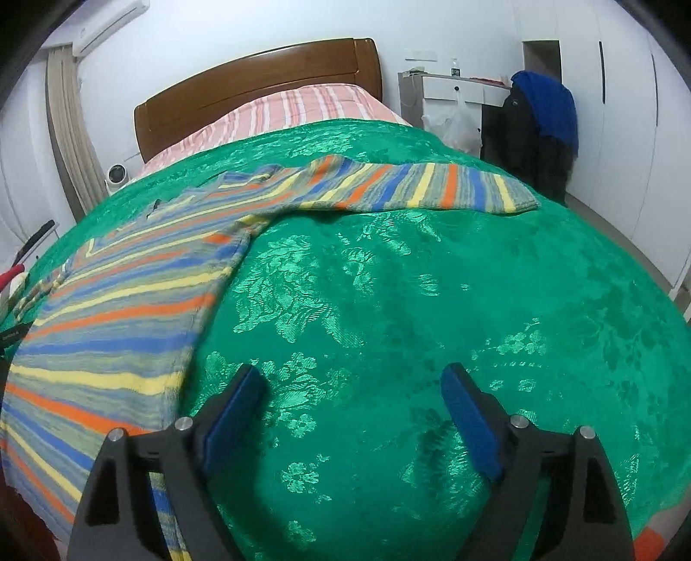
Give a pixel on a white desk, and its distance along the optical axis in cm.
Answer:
[457, 88], 111.7 cm

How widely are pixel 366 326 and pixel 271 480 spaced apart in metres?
0.081

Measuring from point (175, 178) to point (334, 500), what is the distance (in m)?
0.788

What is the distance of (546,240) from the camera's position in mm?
156

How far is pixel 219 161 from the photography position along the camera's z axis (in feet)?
1.912

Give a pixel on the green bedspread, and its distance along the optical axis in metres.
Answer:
(432,302), 0.133 metres

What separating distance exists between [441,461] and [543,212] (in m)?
0.224

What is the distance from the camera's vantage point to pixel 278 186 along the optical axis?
29.8cm

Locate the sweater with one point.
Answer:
[116,311]

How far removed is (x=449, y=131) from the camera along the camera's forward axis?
1302 millimetres

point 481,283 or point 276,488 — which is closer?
point 276,488

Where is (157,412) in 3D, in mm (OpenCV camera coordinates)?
(-88, 54, 92)

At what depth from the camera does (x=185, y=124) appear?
4.404 feet

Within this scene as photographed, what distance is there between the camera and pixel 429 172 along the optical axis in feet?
0.849

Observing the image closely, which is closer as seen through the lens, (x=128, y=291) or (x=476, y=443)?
(x=476, y=443)

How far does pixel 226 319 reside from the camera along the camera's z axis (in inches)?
5.47

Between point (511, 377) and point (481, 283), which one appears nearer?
point (511, 377)

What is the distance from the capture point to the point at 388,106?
61.17 inches

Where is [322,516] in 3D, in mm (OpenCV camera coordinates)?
(-9, 75, 67)

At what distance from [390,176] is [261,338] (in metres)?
0.217
